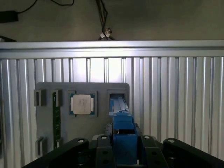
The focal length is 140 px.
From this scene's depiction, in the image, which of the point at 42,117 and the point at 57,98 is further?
the point at 42,117

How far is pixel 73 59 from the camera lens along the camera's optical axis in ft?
1.002

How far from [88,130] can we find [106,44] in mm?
194

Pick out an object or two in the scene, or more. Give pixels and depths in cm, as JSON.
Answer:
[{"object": "memory stick", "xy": [56, 115], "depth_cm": 29.1}]

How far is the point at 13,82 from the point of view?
307mm

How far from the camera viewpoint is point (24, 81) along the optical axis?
0.307m

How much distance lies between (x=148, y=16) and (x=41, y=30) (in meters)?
0.872

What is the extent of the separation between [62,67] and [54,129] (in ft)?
0.439

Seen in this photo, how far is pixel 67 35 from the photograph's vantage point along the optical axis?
1.111 meters

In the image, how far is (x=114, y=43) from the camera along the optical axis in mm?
304

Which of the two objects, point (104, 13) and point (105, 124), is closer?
point (105, 124)

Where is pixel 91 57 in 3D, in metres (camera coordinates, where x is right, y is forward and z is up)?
(-0.046, 0.307, 0.062)

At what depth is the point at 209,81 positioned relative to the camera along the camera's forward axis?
0.310 meters

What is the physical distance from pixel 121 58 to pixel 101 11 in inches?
37.85

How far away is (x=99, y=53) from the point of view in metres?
0.306

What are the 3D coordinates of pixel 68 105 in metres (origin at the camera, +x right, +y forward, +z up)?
(-0.096, 0.304, -0.044)

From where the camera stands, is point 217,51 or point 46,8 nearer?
point 217,51

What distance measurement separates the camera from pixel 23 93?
0.308 meters
